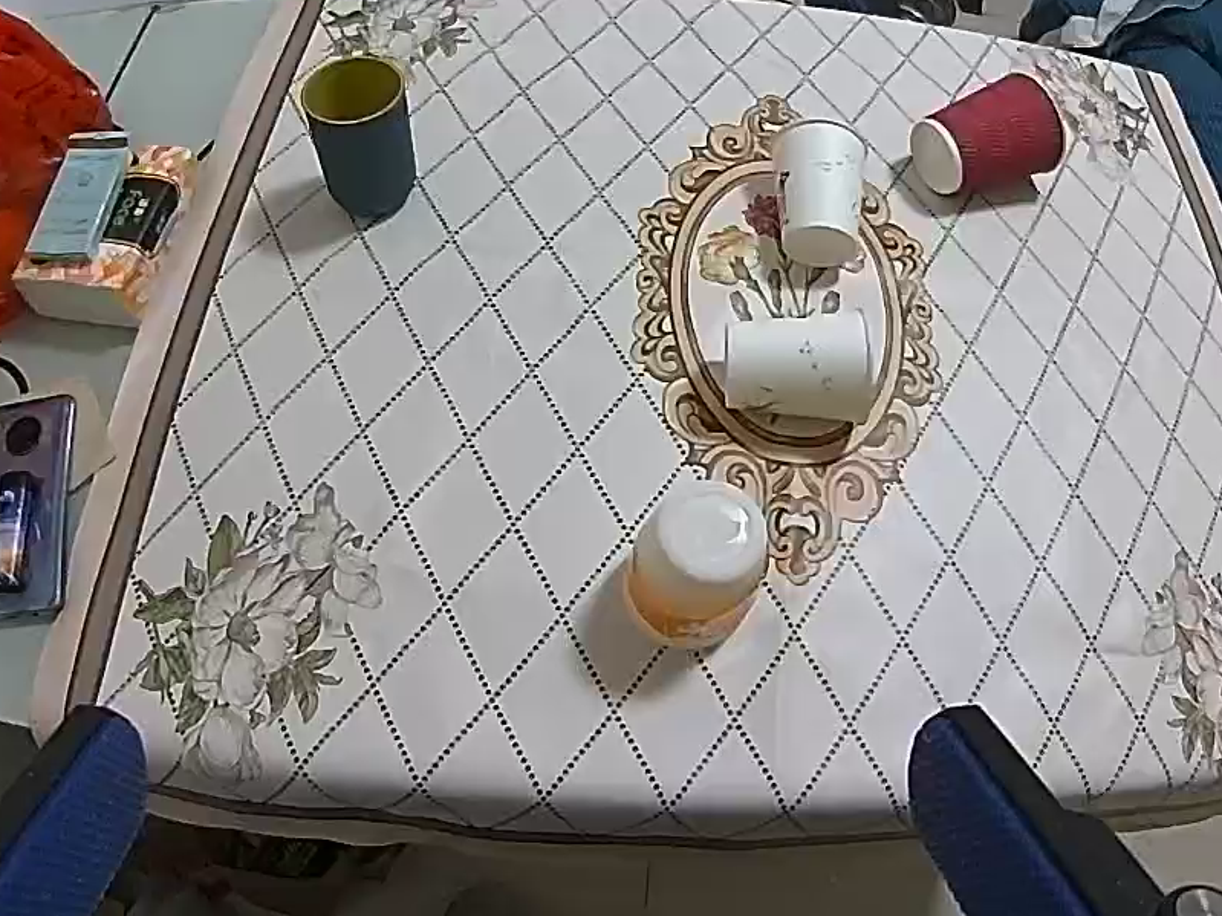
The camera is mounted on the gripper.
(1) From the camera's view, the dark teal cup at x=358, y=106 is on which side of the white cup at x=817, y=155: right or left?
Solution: Left.
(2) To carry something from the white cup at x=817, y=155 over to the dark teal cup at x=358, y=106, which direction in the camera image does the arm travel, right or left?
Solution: Left.
